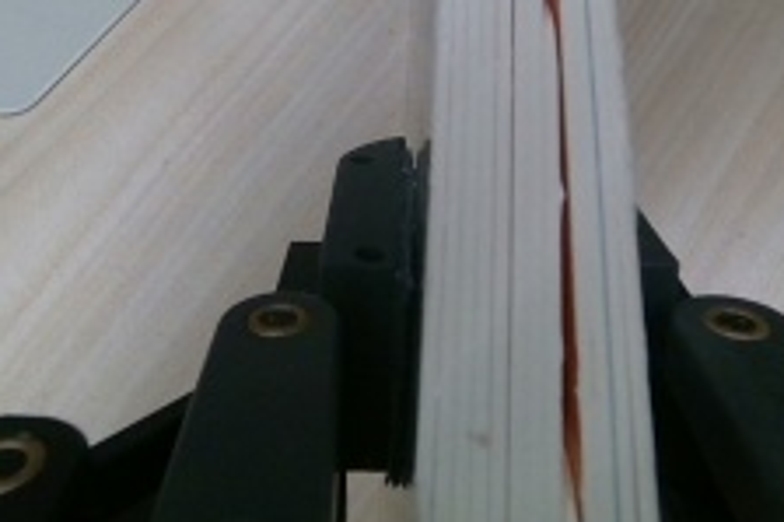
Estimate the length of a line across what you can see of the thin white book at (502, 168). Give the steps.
Physical span ≈ 2.0 cm
Edges: (432, 168), (628, 168)
Span in pixels = 628 - 432 = 196 px
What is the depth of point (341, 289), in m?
0.082
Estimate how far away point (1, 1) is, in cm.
20.8
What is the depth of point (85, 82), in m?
0.201
